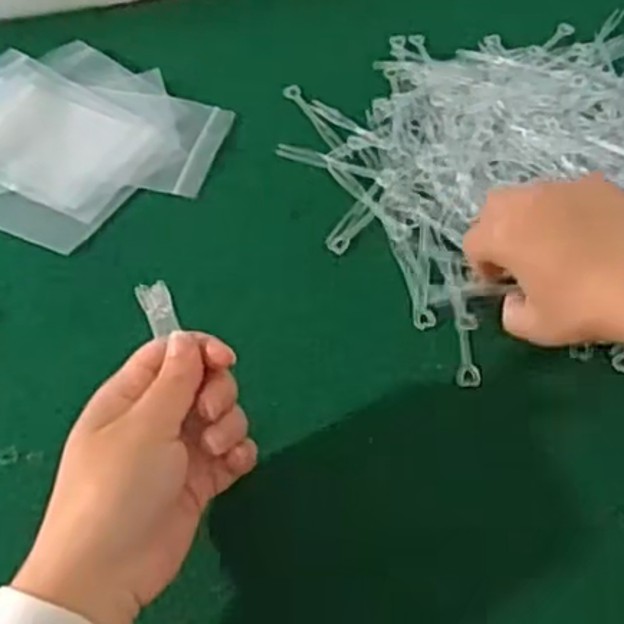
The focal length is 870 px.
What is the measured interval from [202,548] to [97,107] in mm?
326

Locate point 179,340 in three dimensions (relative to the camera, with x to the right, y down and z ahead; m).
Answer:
(-0.059, 0.012, 0.401)

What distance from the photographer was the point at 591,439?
16.57 inches

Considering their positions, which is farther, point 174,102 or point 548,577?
point 174,102

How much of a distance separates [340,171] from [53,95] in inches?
8.27

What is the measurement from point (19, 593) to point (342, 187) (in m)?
0.301

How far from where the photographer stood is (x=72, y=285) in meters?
0.520

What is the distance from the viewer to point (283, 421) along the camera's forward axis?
449 mm

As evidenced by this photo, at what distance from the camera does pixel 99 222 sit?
546 mm

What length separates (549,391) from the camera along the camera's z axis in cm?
44.6

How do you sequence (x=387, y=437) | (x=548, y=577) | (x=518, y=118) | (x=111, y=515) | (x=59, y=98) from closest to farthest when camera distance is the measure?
(x=111, y=515)
(x=548, y=577)
(x=387, y=437)
(x=518, y=118)
(x=59, y=98)

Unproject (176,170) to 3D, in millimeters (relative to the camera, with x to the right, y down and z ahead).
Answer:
(-86, -92, 569)

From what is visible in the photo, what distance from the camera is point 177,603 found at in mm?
402

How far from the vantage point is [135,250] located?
530mm

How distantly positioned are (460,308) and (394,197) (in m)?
0.092

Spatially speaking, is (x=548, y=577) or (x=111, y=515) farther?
(x=548, y=577)

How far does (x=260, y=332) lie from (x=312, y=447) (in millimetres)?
77

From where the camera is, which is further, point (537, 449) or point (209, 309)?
point (209, 309)

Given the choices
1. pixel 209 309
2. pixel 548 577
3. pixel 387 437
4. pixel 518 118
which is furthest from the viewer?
pixel 518 118

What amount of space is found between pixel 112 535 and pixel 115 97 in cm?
35.0

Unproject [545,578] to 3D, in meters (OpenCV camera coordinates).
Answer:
(0.106, 0.120, 0.394)

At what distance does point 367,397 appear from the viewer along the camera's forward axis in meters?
0.460

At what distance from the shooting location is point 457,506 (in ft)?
1.378
